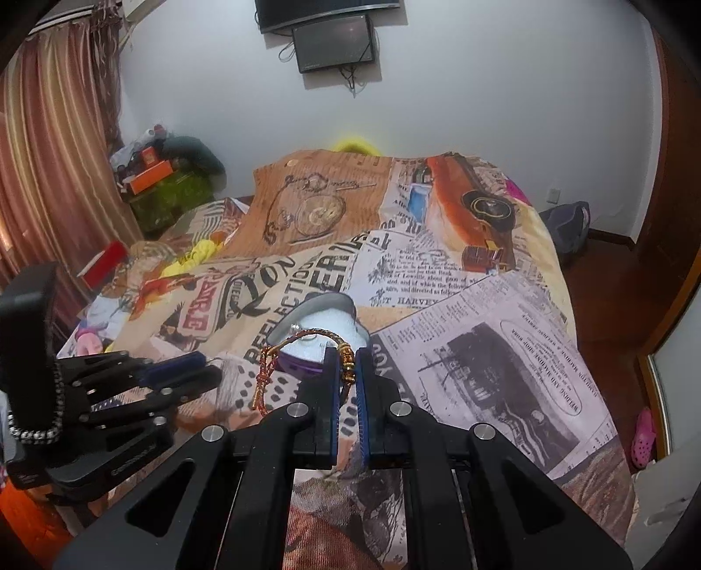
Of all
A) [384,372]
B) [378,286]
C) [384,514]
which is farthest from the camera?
[378,286]

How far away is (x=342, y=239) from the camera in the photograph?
1.780ft

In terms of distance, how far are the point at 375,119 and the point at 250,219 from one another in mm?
960

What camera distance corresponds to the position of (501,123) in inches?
40.29

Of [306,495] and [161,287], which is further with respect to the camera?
[161,287]

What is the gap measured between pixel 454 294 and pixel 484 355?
94 mm

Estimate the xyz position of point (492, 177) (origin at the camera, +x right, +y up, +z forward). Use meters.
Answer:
(0.418, 0.311, 0.618)

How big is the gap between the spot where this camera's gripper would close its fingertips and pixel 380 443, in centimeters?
6.1

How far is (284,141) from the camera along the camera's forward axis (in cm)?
138.5

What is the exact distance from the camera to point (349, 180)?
0.658m

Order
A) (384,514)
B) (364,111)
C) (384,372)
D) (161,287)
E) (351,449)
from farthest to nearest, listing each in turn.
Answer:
1. (364,111)
2. (161,287)
3. (384,372)
4. (351,449)
5. (384,514)

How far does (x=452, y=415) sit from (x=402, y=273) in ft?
0.632

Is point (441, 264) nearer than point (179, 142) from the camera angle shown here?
Yes

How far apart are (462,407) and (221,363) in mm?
235

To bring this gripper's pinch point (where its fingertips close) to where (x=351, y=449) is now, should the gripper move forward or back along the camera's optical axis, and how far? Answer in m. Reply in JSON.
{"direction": "forward", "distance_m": 0.055}

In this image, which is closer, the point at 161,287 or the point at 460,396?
the point at 460,396

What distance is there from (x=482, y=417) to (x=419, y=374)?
72mm

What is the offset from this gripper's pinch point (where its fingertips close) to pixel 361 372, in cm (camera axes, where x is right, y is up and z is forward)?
(0.7, 0.4, -2.4)

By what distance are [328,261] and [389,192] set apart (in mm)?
328

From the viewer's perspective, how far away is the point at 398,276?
33.7cm

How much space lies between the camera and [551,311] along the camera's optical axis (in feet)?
0.839

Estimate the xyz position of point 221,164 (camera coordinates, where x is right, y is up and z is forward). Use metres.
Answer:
(-0.796, 0.834, 1.537)

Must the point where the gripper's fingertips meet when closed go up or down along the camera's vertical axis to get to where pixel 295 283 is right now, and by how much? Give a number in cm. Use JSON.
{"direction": "up", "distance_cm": 4.5}

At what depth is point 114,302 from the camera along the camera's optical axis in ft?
2.190

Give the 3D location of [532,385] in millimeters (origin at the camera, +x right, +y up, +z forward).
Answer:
(174, -87, 190)

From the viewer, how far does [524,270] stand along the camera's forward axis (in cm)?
44.3

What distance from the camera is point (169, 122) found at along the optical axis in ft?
4.418
